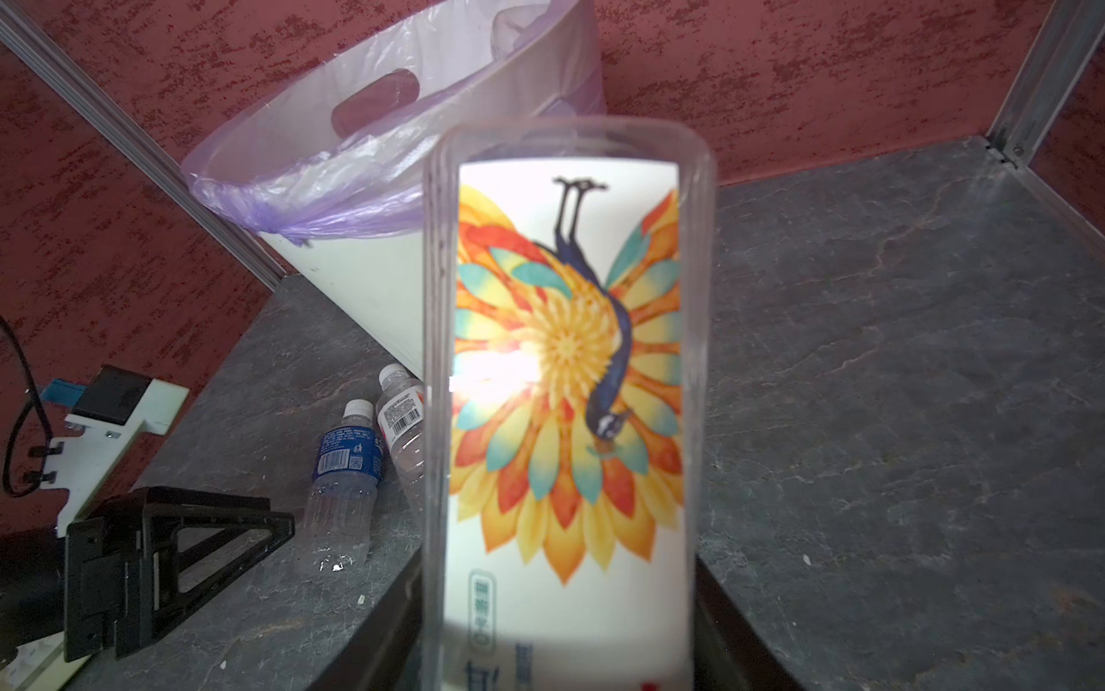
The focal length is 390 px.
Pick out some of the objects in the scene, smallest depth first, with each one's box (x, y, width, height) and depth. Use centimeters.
1. white trash bin: [182, 0, 423, 376], 16.4 cm
2. clear plastic bottle: [296, 399, 87, 177], 34.2 cm
3. clear plastic bottle: [377, 363, 48, 156], 39.5 cm

